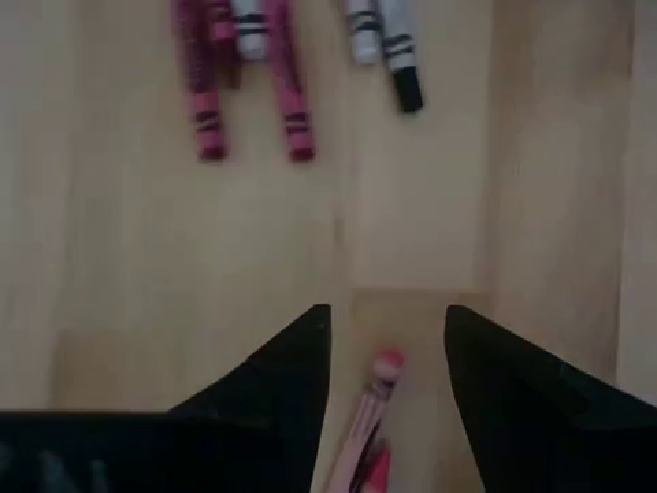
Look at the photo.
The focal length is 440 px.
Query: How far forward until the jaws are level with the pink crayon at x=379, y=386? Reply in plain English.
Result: It's 0.7 inches.
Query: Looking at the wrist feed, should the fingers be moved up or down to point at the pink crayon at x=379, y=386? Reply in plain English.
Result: Down, in the image.
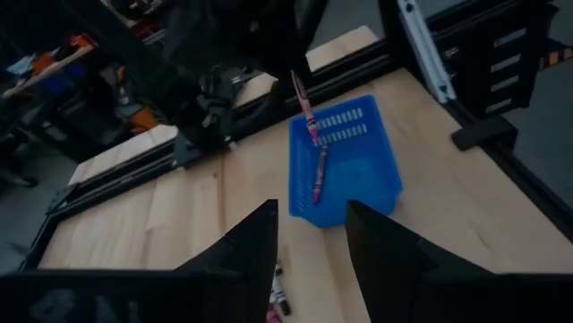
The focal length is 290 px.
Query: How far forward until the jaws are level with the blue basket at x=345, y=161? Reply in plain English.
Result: It's 10.4 inches.
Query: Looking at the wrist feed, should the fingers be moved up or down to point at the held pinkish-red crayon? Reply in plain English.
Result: Up, in the image.
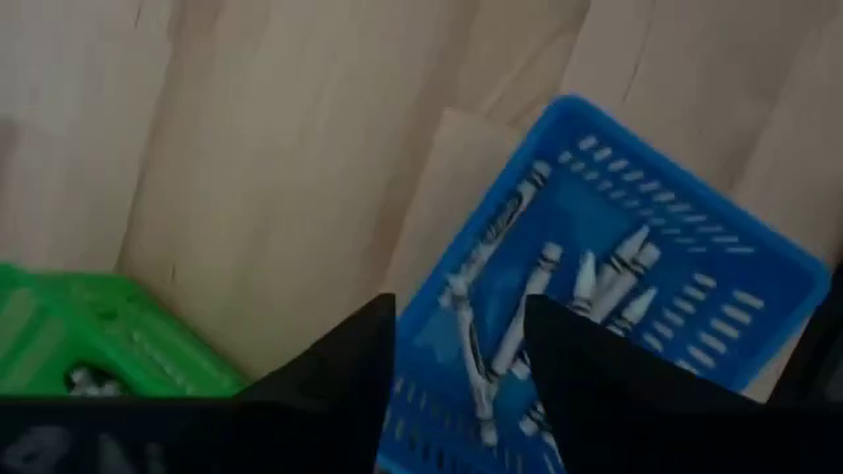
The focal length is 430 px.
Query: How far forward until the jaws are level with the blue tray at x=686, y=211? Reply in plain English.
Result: It's 2.2 inches.
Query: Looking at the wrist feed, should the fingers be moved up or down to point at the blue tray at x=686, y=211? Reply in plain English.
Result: Up, in the image.
